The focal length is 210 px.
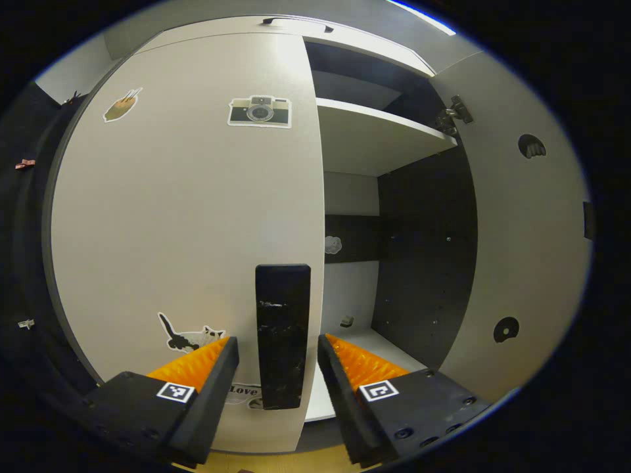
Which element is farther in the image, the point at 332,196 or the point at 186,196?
the point at 332,196

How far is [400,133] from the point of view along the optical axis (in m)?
0.252

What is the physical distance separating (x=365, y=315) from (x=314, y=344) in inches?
15.84

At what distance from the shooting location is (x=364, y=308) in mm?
505

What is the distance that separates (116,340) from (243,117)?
0.251 metres

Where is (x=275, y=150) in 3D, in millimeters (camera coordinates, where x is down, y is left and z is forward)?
(-72, 27, 141)

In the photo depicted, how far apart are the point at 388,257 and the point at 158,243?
44.2cm

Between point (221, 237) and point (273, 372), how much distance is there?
0.111 m

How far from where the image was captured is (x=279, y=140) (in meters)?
0.142

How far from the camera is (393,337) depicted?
1.362ft

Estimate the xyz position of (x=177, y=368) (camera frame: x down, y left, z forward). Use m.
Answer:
(0.085, 0.072, 0.075)

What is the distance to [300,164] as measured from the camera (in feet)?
0.479

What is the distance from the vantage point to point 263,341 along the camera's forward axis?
106 millimetres

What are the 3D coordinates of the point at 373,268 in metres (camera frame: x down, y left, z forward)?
(0.087, -0.145, 0.498)

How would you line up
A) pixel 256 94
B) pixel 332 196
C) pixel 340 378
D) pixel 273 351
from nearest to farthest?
1. pixel 340 378
2. pixel 273 351
3. pixel 256 94
4. pixel 332 196

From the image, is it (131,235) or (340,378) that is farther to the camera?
(131,235)

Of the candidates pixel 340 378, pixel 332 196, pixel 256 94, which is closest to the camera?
pixel 340 378

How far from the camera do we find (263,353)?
0.107 m

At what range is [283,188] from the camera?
0.142 m

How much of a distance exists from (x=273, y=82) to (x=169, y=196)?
148 millimetres

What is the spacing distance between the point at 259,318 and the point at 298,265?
40mm

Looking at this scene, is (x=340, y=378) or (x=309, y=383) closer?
(x=340, y=378)

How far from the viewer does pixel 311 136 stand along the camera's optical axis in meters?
0.149
